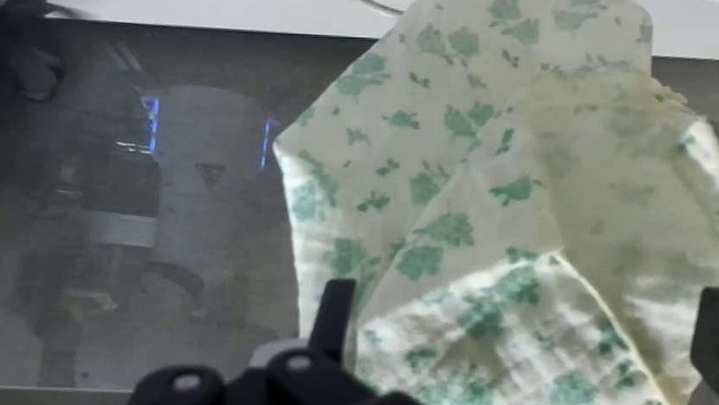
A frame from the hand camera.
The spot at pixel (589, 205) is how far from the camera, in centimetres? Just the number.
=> 19.3
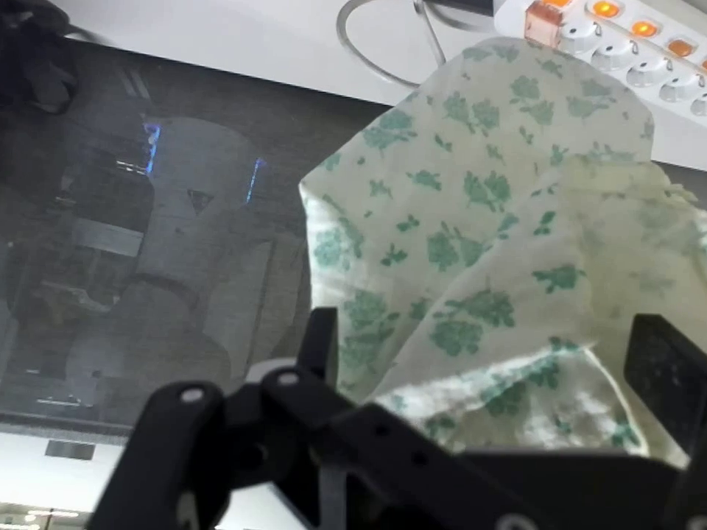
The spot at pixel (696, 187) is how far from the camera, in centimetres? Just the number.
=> 69.0
